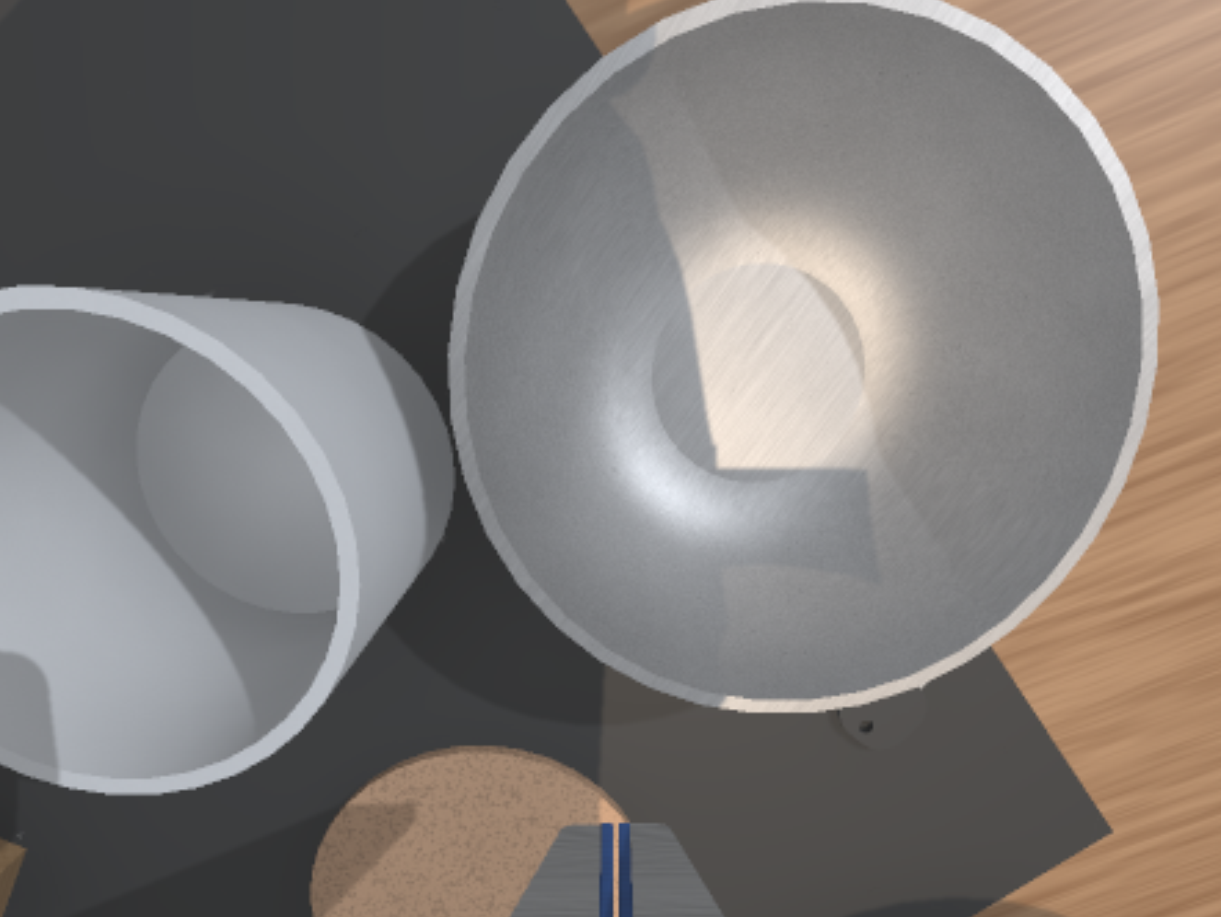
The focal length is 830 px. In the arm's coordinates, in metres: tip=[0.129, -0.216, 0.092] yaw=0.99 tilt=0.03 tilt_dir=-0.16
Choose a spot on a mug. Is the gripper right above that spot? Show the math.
Mug: at (125, 526)
Spot straight below the gripper: (610, 652)
Error right in the image ≈ -0.114 m
Error up in the image ≈ 0.041 m
Image right, in the arm's axes = (cos(yaw), sin(yaw)) = (cos(0.99), sin(0.99)) = (0.549, 0.836)
Image up, in the arm's axes = (-sin(yaw), cos(yaw)) = (-0.836, 0.549)
Move = error right × image right + error up × image up = -0.114 × (0.549, 0.836) + 0.041 × (-0.836, 0.549) = (-0.097, -0.073) m
New position = tip + move = (0.129, -0.216) + (-0.097, -0.073) = (0.032, -0.289) m
Length of the move = √((-0.097)² + (-0.073)²) = 0.121 m
Lined up (within 0.02 m)? 0.121 ≥ 0.02, so no
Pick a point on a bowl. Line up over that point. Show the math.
Bowl: at (802, 346)
Spot straight below the gripper: (610, 652)
Error right in the image ≈ 0.048 m
Error up in the image ≈ 0.080 m
Image right, in the arm's axes = (cos(yaw), sin(yaw)) = (cos(0.99), sin(0.99)) = (0.549, 0.836)
Image up, in the arm's axes = (-sin(yaw), cos(yaw)) = (-0.836, 0.549)
Move = error right × image right + error up × image up = 0.048 × (0.549, 0.836) + 0.080 × (-0.836, 0.549) = (-0.041, 0.084) m
New position = tip + move = (0.129, -0.216) + (-0.041, 0.084) = (0.088, -0.132) m
Length of the move = √((-0.041)² + 0.084²) = 0.093 m
Lined up already (within 0.02 m)? 0.093 ≥ 0.02, so no
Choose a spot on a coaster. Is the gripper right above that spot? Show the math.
Coaster: at (443, 871)
Spot straight below the gripper: (610, 652)
Error right in the image ≈ -0.049 m
Error up in the image ≈ -0.064 m
Image right, in the arm's axes = (cos(yaw), sin(yaw)) = (cos(0.99), sin(0.99)) = (0.549, 0.836)
Image up, in the arm's axes = (-sin(yaw), cos(yaw)) = (-0.836, 0.549)
Move = error right × image right + error up × image up = -0.049 × (0.549, 0.836) + (-0.064) × (-0.836, 0.549) = (0.027, -0.076) m
New position = tip + move = (0.129, -0.216) + (0.027, -0.076) = (0.156, -0.292) m
Length of the move = √(0.027² + (-0.076)²) = 0.081 m
Lined up (within 0.02 m)? 0.081 ≥ 0.02, so no
